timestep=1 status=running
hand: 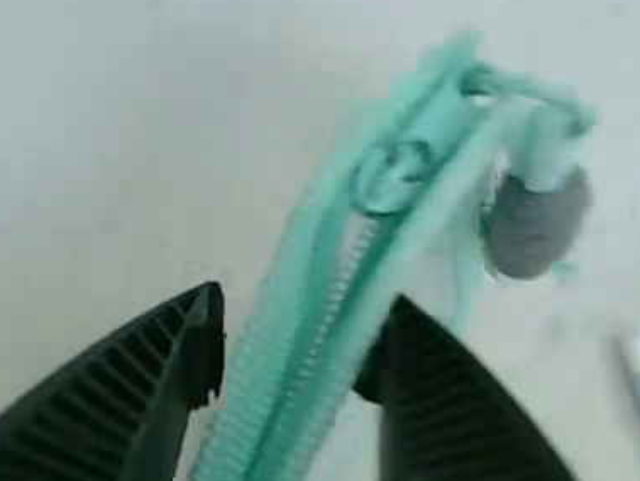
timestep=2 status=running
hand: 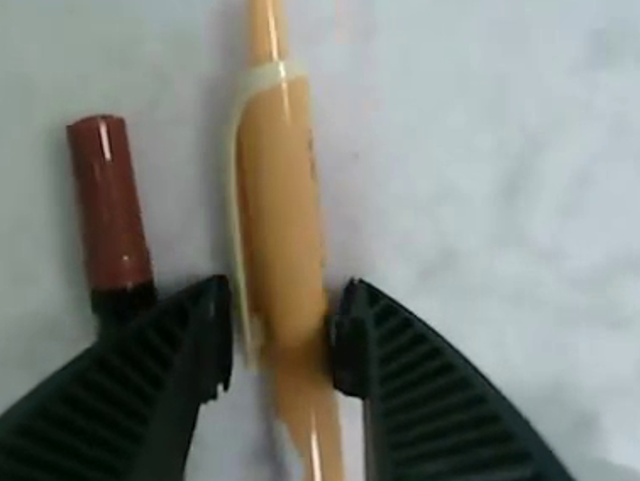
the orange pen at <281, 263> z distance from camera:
13.2 cm.
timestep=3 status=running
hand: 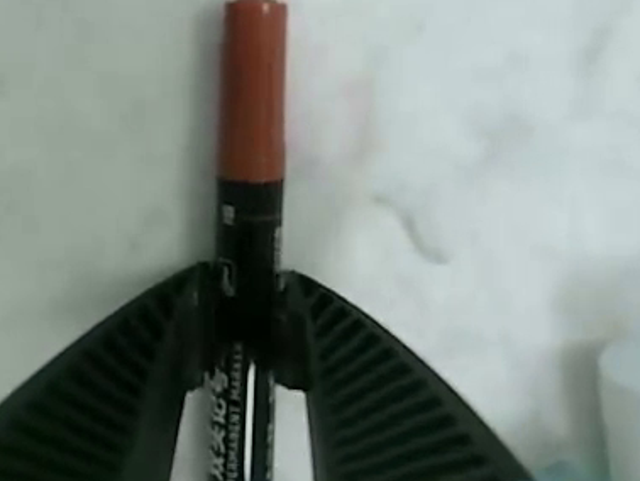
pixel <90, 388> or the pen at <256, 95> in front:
Pixel <90, 388>.
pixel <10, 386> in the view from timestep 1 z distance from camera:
34.1 cm.
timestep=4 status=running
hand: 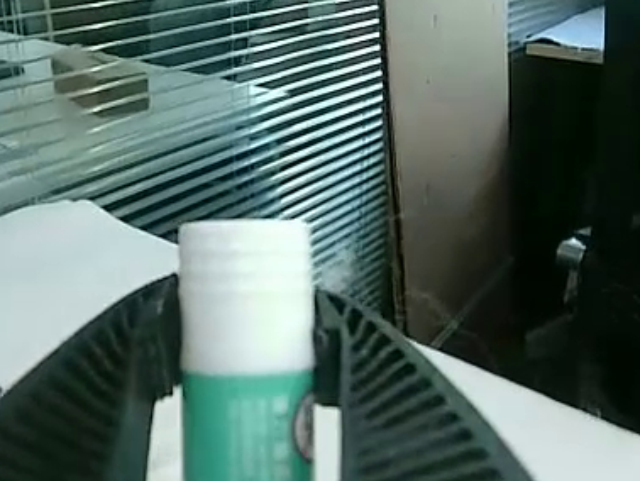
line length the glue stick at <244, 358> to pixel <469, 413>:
3.8 cm.
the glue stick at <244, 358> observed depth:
12.0 cm.
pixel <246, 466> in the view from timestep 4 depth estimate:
12.4 cm.
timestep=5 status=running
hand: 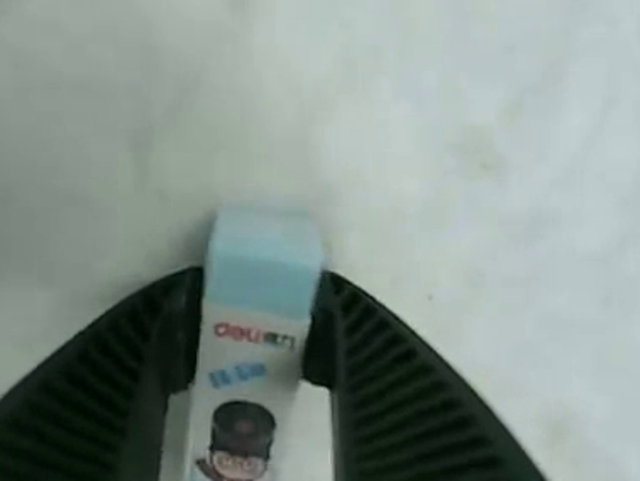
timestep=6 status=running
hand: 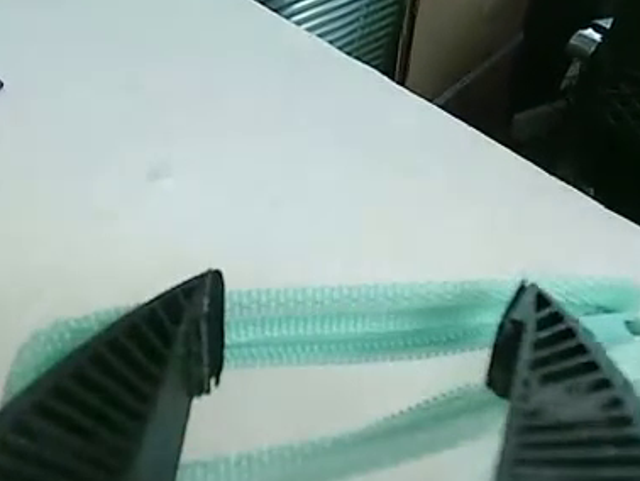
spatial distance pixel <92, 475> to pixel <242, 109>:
42.6 cm.
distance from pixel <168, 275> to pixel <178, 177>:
7.5 cm.
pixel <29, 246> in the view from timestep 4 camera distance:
67.6 cm.
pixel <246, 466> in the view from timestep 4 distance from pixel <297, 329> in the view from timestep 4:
2.3 cm.
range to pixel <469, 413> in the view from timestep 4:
9.8 cm.
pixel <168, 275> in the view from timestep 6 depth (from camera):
39.6 cm.
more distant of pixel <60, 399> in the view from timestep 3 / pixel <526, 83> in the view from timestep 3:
Pixel <526, 83> in the view from timestep 3.
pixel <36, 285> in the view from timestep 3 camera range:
13.2 cm.
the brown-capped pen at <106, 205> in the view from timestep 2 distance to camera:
12.4 cm.
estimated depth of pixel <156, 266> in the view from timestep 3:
13.3 cm.
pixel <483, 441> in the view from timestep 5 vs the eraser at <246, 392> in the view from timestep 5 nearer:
Pixel <483, 441> in the view from timestep 5.
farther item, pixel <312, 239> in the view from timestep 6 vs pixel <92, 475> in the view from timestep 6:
Pixel <312, 239> in the view from timestep 6.
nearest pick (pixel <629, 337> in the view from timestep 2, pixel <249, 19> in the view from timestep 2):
Pixel <249, 19> in the view from timestep 2.
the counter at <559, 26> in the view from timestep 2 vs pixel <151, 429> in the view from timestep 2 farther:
The counter at <559, 26> in the view from timestep 2.
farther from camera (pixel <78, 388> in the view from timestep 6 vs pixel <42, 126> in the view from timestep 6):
Pixel <42, 126> in the view from timestep 6.
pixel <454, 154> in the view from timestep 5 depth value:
13.8 cm.
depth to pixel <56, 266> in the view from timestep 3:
13.1 cm.
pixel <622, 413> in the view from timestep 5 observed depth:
16.4 cm.
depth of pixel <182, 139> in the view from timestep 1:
34.9 cm.
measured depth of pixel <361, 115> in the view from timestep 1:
33.2 cm.
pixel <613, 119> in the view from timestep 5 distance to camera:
13.8 cm.
